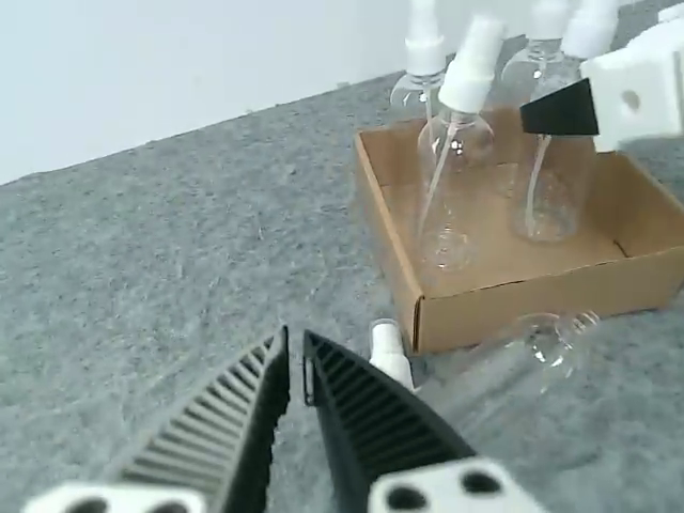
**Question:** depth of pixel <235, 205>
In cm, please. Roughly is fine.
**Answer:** 41

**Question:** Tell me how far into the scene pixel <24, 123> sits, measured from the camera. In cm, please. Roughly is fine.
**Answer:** 44

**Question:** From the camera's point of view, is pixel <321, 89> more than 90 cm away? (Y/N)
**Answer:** N.

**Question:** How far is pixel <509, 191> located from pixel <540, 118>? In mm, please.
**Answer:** 150

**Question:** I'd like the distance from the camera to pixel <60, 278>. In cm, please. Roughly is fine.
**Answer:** 36

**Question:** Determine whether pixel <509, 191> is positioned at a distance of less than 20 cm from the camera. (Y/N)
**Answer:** N.

